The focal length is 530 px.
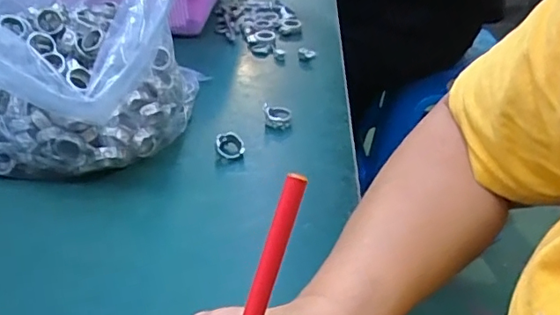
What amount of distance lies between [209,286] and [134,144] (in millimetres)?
137

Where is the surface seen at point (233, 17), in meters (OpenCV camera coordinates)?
(-0.059, -0.178, 0.672)

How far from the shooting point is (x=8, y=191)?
1.372ft

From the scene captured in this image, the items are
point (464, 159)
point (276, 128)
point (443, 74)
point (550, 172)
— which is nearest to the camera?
point (550, 172)

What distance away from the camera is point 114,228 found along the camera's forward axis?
382 mm

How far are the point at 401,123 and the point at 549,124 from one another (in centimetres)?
87.8

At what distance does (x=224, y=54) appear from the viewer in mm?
602

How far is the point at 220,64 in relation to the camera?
1.892ft

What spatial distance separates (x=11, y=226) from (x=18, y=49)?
0.134 m

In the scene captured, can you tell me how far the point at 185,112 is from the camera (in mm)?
496

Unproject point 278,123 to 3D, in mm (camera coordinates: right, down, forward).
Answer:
(-1, -31, 489)

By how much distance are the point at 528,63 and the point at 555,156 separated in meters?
0.051

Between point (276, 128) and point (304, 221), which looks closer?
point (304, 221)

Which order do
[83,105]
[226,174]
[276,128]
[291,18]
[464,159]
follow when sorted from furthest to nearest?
[291,18], [276,128], [226,174], [83,105], [464,159]

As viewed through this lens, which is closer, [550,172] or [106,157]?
[550,172]

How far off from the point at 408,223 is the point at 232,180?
164 mm

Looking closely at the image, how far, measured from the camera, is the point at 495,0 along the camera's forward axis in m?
1.038

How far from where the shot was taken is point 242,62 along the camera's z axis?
59.2 cm

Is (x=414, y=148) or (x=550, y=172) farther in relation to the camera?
(x=414, y=148)

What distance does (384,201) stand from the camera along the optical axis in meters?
0.327

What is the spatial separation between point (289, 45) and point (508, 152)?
0.361 metres

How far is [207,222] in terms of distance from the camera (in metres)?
0.386

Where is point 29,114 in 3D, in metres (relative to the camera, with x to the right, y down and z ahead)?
(-0.186, -0.032, 0.393)
